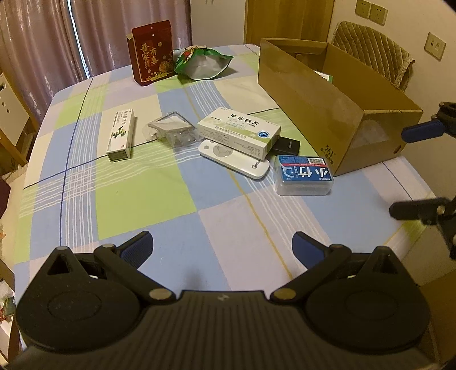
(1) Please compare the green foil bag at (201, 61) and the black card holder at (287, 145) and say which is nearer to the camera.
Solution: The black card holder
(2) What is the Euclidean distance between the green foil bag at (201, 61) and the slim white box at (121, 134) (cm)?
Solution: 28 cm
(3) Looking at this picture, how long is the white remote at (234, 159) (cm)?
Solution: 11 cm
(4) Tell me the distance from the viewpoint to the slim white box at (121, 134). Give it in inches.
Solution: 13 in
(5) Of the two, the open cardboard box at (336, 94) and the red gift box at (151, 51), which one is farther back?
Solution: The red gift box
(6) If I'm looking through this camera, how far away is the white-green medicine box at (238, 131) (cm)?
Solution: 31 cm
